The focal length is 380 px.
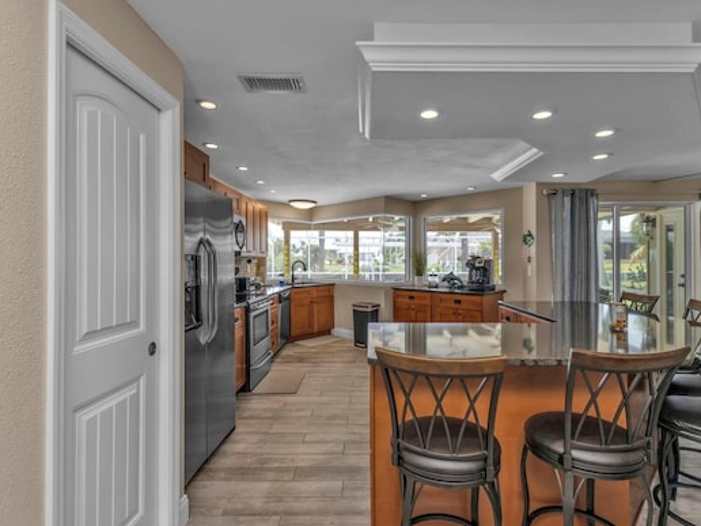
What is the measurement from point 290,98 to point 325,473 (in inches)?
96.4

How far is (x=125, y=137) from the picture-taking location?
5.43 ft

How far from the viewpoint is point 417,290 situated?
18.8 feet

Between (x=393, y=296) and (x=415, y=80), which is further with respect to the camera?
(x=393, y=296)

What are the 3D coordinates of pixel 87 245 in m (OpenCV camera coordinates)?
(-0.98, -0.07, 1.47)

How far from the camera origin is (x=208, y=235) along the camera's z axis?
2.62 meters

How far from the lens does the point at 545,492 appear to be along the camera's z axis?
1.93 metres

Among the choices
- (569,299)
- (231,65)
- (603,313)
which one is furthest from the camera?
(569,299)

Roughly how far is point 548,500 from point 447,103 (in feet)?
7.18

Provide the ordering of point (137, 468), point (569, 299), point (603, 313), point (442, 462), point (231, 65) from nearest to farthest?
point (442, 462), point (137, 468), point (231, 65), point (603, 313), point (569, 299)

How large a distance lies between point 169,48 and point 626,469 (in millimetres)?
2768

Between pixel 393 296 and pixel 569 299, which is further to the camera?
pixel 393 296

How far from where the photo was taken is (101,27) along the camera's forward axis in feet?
4.84

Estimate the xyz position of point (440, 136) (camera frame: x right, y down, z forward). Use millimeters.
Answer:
(645, -894, 2636)

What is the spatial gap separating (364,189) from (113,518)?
4710mm

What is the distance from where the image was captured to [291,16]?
5.43 feet

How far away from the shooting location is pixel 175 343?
1.94 m

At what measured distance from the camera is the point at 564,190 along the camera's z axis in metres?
4.71

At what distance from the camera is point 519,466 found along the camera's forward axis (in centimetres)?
193

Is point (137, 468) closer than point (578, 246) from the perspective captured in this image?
Yes

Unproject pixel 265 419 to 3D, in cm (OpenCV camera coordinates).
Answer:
(-72, 135, 331)

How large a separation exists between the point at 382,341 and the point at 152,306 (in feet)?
3.84

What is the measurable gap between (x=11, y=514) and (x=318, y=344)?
4.99 metres
